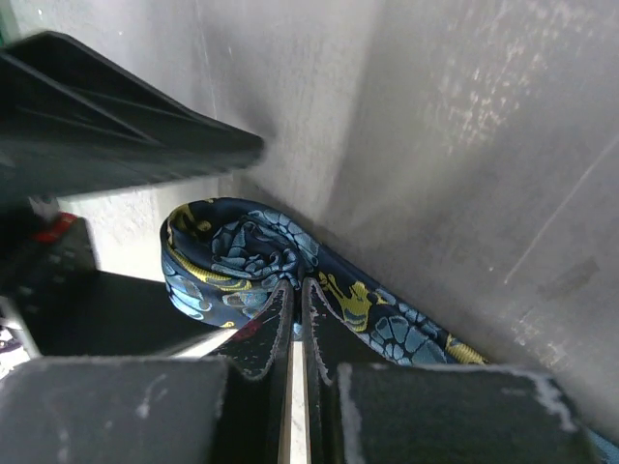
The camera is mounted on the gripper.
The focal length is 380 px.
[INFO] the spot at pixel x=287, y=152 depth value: 5.5 in.
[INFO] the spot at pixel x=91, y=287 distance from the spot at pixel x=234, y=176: 3.7 in.
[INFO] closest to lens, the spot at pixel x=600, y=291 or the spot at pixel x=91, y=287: The spot at pixel x=600, y=291.
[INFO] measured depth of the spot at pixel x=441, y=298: 4.7 in.
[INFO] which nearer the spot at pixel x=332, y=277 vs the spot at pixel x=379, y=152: The spot at pixel x=379, y=152.
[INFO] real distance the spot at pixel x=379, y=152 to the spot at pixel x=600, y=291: 2.6 in.
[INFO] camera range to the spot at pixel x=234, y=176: 6.6 in.
